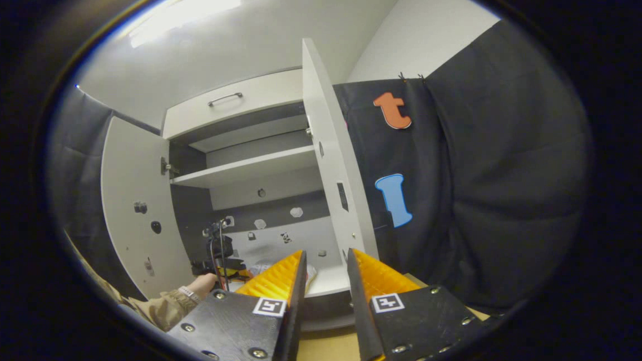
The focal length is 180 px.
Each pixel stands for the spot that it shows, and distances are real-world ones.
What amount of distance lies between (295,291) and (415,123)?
1016 mm

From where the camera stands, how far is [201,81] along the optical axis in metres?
0.916

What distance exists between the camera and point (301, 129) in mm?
699

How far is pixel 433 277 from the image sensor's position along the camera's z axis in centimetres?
78.8

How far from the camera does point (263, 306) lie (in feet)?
0.202

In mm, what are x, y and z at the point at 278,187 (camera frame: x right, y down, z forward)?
(-170, 33, 696)

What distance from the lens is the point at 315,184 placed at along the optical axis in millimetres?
705

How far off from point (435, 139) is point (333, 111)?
0.875 m

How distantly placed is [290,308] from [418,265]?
995mm

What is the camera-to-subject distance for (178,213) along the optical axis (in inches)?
16.64

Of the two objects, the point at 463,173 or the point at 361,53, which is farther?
the point at 361,53

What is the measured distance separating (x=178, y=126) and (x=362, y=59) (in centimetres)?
217.2

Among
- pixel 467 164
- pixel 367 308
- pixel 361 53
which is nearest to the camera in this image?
pixel 367 308

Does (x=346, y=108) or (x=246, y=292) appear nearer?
(x=246, y=292)

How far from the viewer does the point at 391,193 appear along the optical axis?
0.801 meters

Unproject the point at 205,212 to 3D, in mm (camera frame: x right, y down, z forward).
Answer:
(-461, 145, 592)

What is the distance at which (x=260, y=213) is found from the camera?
2.228 ft

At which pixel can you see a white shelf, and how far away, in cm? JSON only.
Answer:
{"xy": [243, 167], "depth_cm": 47.9}
